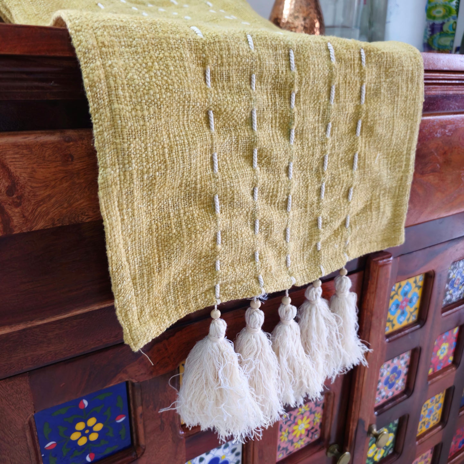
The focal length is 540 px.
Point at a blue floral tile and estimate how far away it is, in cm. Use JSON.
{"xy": [404, 303], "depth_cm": 51.4}
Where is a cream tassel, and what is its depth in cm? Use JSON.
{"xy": [217, 388], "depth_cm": 38.4}
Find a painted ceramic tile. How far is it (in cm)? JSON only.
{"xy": [300, 428], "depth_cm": 48.5}
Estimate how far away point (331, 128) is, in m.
0.378
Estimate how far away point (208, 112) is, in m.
0.335
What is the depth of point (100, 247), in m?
0.344
